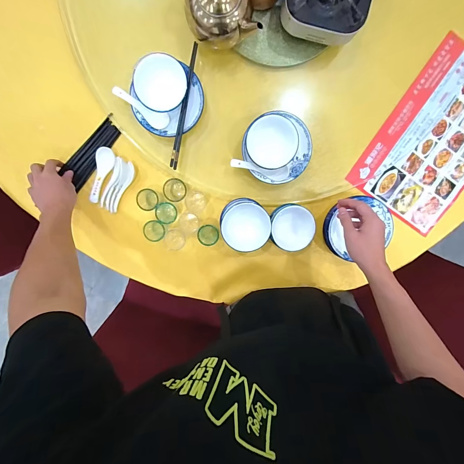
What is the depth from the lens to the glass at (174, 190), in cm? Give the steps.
Edge pixels: (162, 190), (187, 190)
Actual size across the line of sight ≈ 6.0 cm
Size in pixels = 187 - 162 = 25 px
Focal length ≈ 260 px
Distance = focal length × actual size / size in pixels = 260 × 6.0 / 25 = 62.4 cm
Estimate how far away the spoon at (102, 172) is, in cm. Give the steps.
Edge pixels: (104, 146), (96, 203)
Actual size across the line of sight ≈ 14.0 cm
Size in pixels = √((104 - 96)² + (203 - 146)²) = 58 px
Distance = focal length × actual size / size in pixels = 260 × 14.0 / 58 = 62.8 cm
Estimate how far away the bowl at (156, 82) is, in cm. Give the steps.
Edge pixels: (160, 52), (160, 112)
Actual size across the line of sight ≈ 12.5 cm
Size in pixels = 112 - 52 = 60 px
Distance = focal length × actual size / size in pixels = 260 × 12.5 / 60 = 54.2 cm
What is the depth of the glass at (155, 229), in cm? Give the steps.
Edge pixels: (142, 231), (166, 231)
Actual size across the line of sight ≈ 5.8 cm
Size in pixels = 166 - 142 = 24 px
Distance = focal length × actual size / size in pixels = 260 × 5.8 / 24 = 62.8 cm
